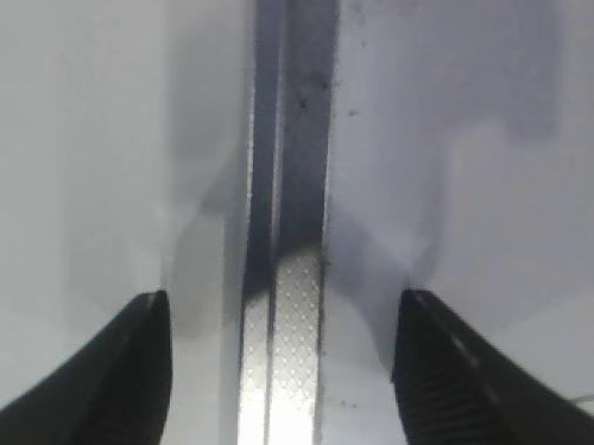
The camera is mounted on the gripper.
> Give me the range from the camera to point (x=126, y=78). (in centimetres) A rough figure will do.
Maybe 12cm.
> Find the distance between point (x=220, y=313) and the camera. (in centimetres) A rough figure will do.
13cm from the camera.
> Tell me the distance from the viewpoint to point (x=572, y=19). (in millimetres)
Approximately 121mm.
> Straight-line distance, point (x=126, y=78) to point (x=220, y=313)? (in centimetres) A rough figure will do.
Around 5cm.
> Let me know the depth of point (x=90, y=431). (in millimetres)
It's roughly 75mm from the lens.
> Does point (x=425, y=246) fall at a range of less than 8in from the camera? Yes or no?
yes
